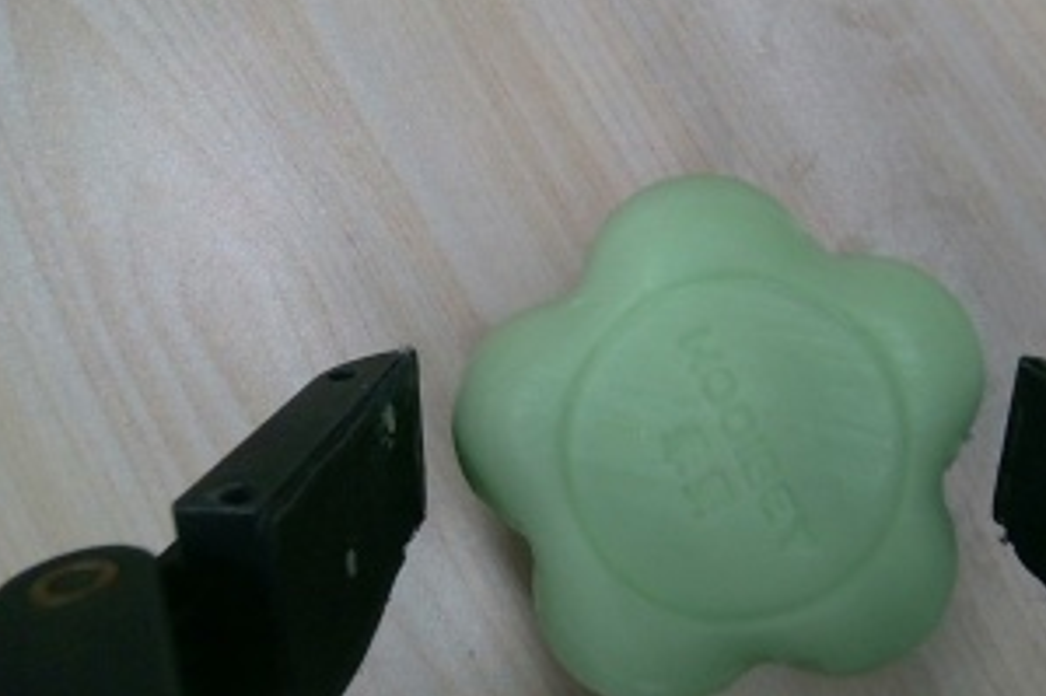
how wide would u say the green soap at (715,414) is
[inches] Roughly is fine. About 2 in
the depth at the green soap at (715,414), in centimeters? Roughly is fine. About 9 cm
